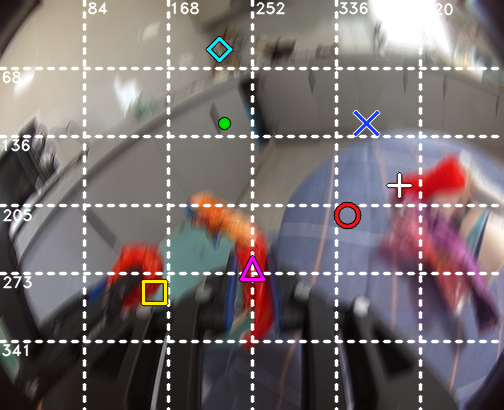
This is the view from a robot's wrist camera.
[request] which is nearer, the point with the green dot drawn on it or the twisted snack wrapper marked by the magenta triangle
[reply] the twisted snack wrapper marked by the magenta triangle
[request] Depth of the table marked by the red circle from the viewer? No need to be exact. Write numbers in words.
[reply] twenty-three centimetres
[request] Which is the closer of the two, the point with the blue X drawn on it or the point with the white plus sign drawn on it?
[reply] the point with the white plus sign drawn on it
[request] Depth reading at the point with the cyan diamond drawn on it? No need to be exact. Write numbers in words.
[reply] one hundred fifty-two centimetres
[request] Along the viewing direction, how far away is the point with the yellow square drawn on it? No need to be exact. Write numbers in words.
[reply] sixteen centimetres
